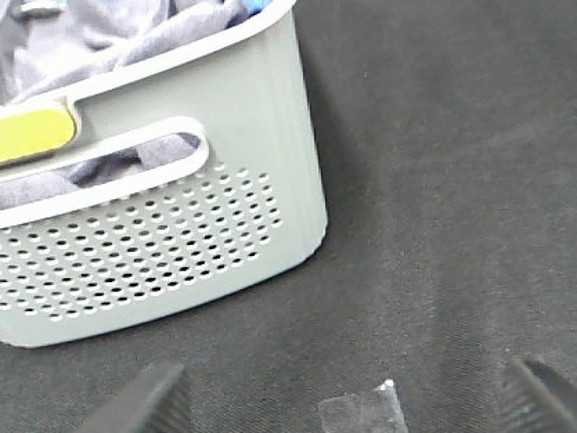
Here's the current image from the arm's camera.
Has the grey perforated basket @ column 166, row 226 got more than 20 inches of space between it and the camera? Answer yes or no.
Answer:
No.
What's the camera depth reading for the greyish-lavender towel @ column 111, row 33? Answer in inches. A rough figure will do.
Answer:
21 inches.
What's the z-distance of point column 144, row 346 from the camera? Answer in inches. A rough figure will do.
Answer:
17 inches.
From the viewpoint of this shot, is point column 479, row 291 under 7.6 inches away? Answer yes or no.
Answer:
No.
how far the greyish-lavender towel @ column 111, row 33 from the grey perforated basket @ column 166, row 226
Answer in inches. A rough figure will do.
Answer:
9 inches.
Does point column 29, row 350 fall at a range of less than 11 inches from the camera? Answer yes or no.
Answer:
No.
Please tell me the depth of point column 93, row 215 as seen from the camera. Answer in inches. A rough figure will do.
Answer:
14 inches.
